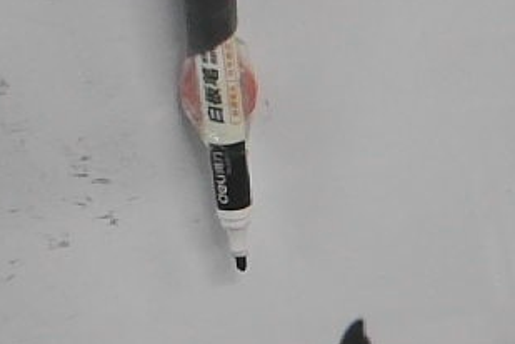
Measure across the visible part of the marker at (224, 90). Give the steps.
Physical span ≈ 2.9 cm
Edges: (180, 93), (257, 89)
Span in pixels = sqrt((257 - 180)^2 + (93 - 89)^2) = 77 px
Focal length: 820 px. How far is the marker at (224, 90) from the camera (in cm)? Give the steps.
Depth = focal length * physical span / span in pixels = 820 * 2.9 / 77 = 30.9 cm
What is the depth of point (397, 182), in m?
0.358
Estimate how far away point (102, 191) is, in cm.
33.9
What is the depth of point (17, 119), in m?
0.321
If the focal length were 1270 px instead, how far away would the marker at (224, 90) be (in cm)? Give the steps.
Depth = focal length * physical span / span in pixels = 1270 * 2.9 / 77 = 47.8 cm
